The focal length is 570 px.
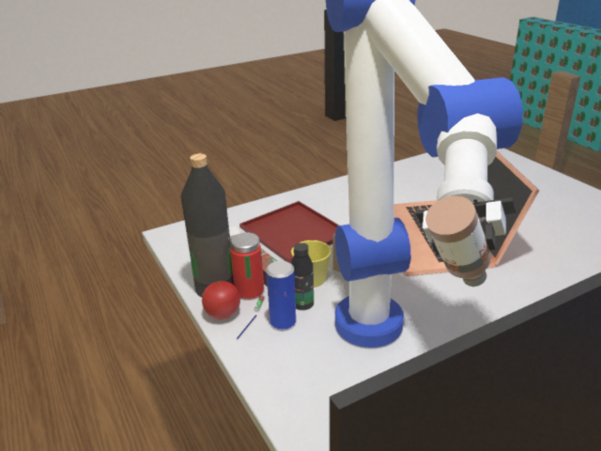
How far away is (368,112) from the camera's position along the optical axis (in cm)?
89.7

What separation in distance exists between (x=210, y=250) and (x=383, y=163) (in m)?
0.41

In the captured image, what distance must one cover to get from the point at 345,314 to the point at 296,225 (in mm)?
408

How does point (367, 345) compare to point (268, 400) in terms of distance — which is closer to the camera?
point (268, 400)

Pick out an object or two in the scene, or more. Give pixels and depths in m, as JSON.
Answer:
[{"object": "tray", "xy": [290, 228], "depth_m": 1.450}, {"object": "can", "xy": [281, 295], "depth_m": 1.073}, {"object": "jar", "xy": [247, 265], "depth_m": 1.160}, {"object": "bottle", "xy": [303, 276], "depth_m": 1.129}]

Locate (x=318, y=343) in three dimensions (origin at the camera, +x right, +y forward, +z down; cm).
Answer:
(3.5, 108.6, 22.5)

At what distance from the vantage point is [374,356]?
1051 millimetres

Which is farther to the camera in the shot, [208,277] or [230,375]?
[208,277]

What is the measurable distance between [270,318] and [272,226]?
387mm

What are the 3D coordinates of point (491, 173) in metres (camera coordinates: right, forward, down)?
(0.457, 1.360, -0.125)

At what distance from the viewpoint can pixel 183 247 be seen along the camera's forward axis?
1394 millimetres

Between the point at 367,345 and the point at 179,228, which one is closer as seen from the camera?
the point at 367,345

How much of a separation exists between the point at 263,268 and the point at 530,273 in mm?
589

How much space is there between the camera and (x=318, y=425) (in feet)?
3.02

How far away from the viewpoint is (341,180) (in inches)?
66.34

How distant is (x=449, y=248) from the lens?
63.9 centimetres

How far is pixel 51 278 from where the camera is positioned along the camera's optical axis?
2.63 meters

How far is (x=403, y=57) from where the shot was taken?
2.666 ft
